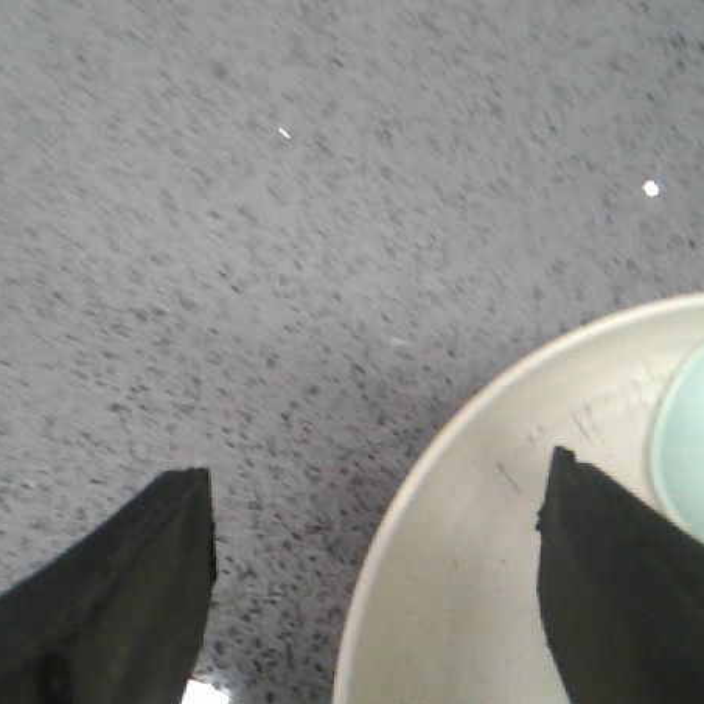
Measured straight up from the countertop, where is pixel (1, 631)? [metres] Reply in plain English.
Relative to the countertop, the height of pixel (1, 631) is 0.128 m.

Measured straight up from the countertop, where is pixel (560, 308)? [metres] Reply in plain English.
Relative to the countertop, the height of pixel (560, 308) is 0.000 m.

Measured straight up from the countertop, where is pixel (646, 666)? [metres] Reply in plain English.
Relative to the countertop, the height of pixel (646, 666) is 0.107 m.

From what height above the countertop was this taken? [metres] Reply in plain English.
The lens's height over the countertop is 0.202 m.

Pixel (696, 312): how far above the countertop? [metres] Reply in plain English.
Relative to the countertop, the height of pixel (696, 312) is 0.026 m.

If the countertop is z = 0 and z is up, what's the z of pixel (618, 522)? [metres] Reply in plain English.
Measured up from the countertop, pixel (618, 522) is at 0.104 m.

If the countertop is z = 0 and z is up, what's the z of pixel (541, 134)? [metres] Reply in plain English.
Relative to the countertop, the height of pixel (541, 134) is 0.000 m.

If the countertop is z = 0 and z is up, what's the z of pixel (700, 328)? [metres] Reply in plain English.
Pixel (700, 328) is 0.021 m above the countertop.

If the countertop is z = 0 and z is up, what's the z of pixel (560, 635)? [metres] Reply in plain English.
Relative to the countertop, the height of pixel (560, 635) is 0.083 m.

